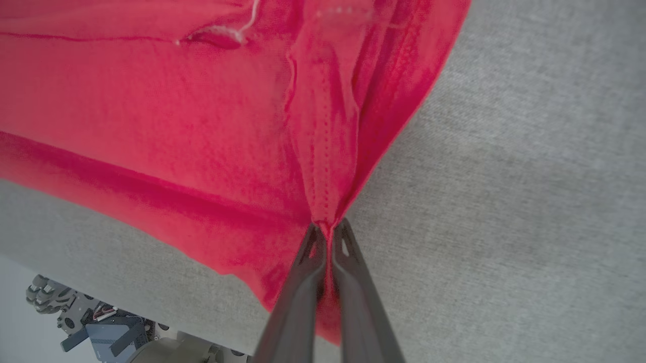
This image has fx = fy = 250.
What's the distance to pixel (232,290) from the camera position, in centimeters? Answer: 14.7
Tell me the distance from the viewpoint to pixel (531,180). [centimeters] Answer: 10.1
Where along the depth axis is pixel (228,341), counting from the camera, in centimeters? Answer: 15.7
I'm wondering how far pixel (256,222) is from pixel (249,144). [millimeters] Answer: 35
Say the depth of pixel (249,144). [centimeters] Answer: 10.8
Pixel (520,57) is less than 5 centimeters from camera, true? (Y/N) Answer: N
